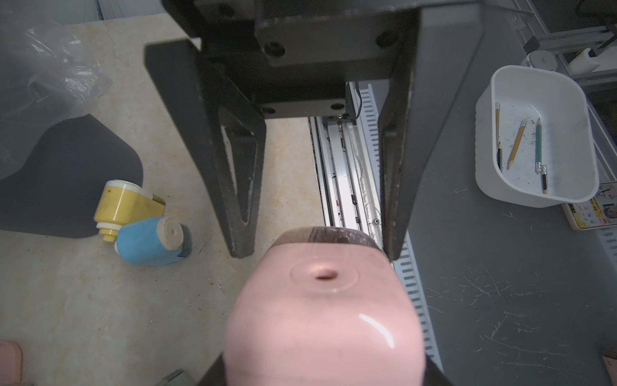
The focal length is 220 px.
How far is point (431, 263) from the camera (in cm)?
35.2
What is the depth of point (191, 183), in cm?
35.9
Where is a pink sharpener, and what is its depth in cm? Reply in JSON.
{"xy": [323, 317], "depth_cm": 5.3}
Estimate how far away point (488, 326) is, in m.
0.337
